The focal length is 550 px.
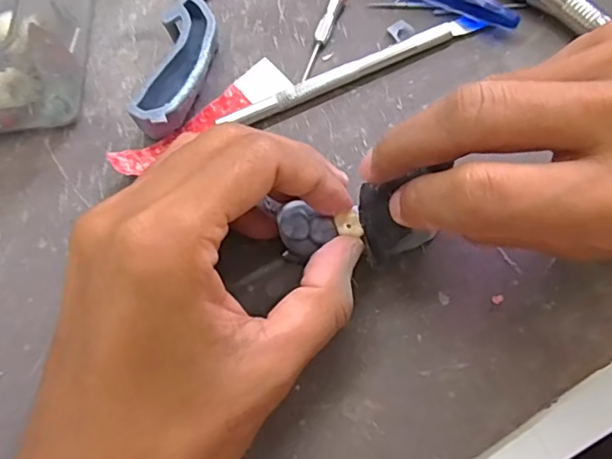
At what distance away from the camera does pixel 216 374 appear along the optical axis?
6.33 inches

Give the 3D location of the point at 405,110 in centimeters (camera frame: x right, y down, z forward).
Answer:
(4.4, -5.3, 23.6)

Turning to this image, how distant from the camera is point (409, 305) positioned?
209 millimetres

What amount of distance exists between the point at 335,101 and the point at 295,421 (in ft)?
0.43

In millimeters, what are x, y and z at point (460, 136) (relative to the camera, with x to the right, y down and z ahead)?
(42, -25, 143)

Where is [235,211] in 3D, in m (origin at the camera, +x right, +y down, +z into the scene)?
(-0.020, -0.005, 0.161)

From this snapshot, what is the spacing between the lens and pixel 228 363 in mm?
163

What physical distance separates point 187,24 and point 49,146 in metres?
0.08

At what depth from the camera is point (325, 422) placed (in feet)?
0.66

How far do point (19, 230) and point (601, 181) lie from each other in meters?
0.22

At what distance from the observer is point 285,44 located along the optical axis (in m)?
0.25

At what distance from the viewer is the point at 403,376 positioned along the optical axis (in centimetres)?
20.2

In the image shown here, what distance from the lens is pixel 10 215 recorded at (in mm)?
237

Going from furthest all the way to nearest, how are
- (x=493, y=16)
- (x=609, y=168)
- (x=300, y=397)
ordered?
(x=493, y=16) → (x=300, y=397) → (x=609, y=168)

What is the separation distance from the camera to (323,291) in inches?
7.09

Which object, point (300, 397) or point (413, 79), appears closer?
point (300, 397)

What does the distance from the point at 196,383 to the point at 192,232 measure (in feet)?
0.14

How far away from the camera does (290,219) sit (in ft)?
0.66

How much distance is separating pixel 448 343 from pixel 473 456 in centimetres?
3.8

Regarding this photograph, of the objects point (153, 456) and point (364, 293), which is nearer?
point (153, 456)

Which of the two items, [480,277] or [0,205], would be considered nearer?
[480,277]

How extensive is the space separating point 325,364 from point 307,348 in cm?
3.3

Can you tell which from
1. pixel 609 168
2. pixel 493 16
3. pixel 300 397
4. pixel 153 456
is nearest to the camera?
pixel 609 168
